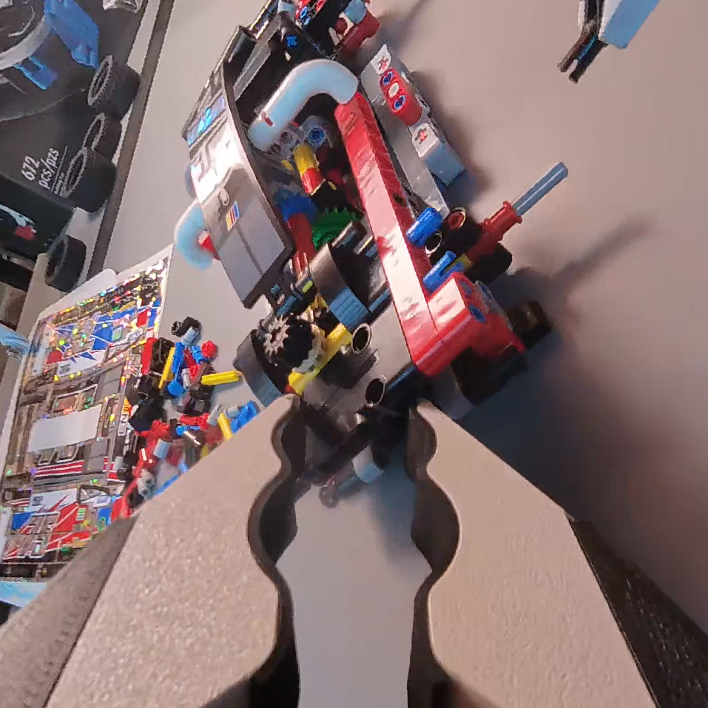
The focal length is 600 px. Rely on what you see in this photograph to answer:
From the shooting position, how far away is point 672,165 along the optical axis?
0.162 metres

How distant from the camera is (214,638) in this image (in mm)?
69

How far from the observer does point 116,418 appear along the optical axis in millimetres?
338

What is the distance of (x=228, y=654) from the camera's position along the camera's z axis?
67 millimetres

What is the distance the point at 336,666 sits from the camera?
0.557 feet

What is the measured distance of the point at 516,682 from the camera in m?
0.064

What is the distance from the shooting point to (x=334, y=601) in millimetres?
181

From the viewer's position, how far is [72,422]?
1.222 feet

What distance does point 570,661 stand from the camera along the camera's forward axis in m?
0.066
